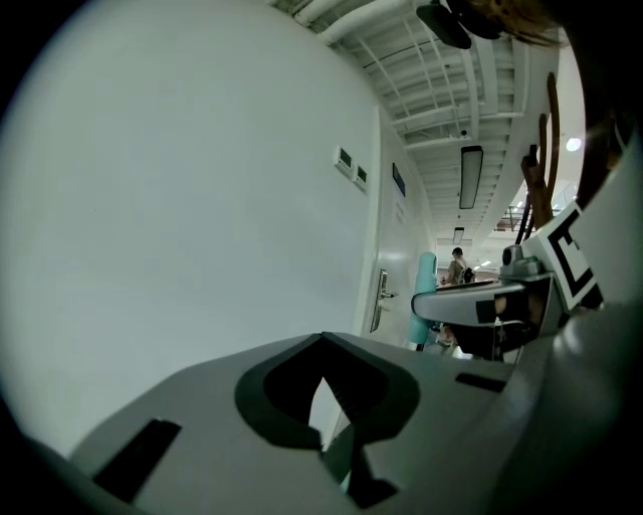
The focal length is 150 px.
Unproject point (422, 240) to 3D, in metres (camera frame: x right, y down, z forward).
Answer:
(1.242, -0.204, 1.659)

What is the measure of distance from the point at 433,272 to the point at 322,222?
1.070 feet

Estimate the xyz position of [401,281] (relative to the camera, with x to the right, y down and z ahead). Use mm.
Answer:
(579, 171, 1017)

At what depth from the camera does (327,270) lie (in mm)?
448

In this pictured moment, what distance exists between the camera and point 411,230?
1.18 meters

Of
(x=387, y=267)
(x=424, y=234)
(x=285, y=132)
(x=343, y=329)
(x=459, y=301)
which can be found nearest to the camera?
(x=459, y=301)

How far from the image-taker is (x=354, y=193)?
20.88 inches

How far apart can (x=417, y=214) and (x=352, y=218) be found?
1.29 m

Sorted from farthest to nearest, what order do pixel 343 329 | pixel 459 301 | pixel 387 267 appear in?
pixel 387 267
pixel 343 329
pixel 459 301

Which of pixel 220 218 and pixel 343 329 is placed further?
pixel 343 329

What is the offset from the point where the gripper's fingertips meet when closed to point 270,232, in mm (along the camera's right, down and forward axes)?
(-116, -106, 202)

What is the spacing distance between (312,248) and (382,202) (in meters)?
0.51

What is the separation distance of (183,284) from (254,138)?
31.8 cm

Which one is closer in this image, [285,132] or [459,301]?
[459,301]

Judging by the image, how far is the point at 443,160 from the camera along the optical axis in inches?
53.21

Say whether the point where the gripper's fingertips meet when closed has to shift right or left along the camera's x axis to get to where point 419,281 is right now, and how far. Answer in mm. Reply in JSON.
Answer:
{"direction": "right", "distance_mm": 95}

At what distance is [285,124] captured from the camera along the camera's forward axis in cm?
30.7

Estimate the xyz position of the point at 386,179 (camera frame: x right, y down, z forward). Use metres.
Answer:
(0.355, -0.428, 0.741)

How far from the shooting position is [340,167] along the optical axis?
0.45 m

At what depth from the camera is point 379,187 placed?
0.62m

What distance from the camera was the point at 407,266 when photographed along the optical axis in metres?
1.12

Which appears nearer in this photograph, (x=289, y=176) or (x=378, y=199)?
(x=289, y=176)

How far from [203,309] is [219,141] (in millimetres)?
311

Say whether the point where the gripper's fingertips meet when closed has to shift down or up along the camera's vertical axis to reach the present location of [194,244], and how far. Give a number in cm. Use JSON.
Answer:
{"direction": "up", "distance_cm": 7.4}

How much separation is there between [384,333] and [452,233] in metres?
4.03

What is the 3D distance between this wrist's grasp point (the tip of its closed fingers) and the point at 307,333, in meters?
0.34

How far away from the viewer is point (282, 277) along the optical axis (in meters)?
0.34
